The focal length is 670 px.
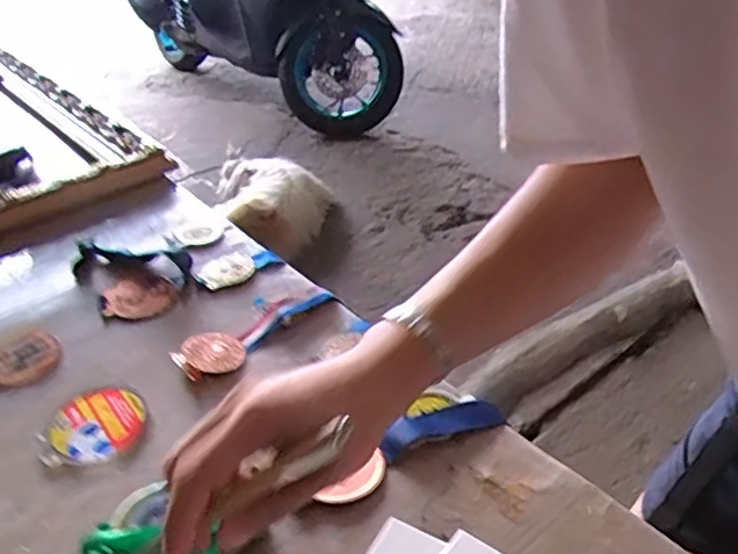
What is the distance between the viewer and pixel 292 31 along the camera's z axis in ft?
8.96

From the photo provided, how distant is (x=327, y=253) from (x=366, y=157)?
0.75 meters

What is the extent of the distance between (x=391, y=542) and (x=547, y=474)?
4.57 inches

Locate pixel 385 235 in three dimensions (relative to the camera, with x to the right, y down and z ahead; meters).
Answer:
(0.054, -0.137, 2.187)

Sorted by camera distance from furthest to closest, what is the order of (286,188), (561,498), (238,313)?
(286,188)
(238,313)
(561,498)

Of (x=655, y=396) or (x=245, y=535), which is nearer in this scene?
(x=245, y=535)

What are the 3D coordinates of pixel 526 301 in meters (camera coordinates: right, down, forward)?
(0.096, 0.015, 0.411)

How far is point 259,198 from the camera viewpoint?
2044 mm

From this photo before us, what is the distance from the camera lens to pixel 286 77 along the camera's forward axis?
2.67m

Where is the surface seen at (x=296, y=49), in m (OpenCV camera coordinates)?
(-0.291, -0.913, 2.685)

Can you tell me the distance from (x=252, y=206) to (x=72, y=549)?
5.337ft

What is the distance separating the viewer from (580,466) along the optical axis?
1406 mm

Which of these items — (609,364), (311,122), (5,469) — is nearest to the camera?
(5,469)

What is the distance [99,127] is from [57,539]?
2.180ft

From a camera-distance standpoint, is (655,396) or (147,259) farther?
(655,396)

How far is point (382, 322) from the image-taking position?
40.9 centimetres

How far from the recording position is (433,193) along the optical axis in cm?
239.6

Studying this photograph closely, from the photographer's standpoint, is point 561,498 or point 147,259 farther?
point 147,259

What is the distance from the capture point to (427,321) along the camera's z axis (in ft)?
1.27

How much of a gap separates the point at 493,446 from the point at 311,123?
2.42 metres

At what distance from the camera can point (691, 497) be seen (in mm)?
556

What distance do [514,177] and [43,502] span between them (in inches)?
86.65

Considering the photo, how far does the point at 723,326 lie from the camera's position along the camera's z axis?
335 millimetres
